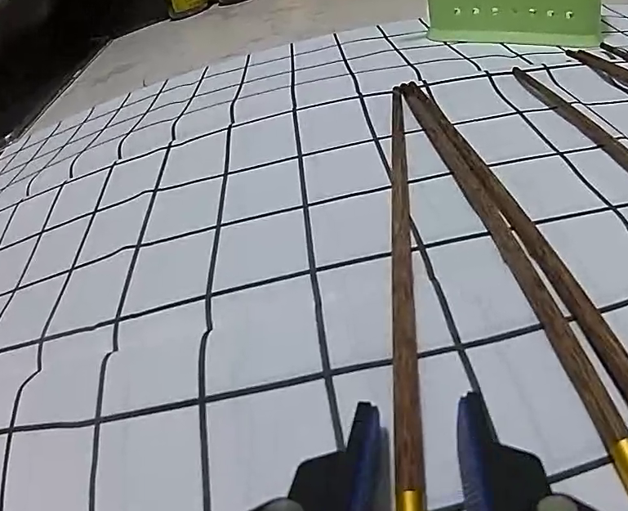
I wonder if the surface at x=618, y=286 is further away from the camera than the counter seen at x=335, y=0. True or false?

false

I wonder if the surface at x=90, y=227 is further away from the camera than the surface at x=137, y=474. True or false?

true

I wonder if the surface at x=338, y=503 is further away from the camera than the surface at x=627, y=350. True or false?

false

I wonder if the surface at x=305, y=163 is further away from the camera than the surface at x=224, y=437. True or false?

true

How far do you reckon the surface at x=338, y=503 is from the counter seen at x=335, y=0? Roughly is fine.

~62 centimetres

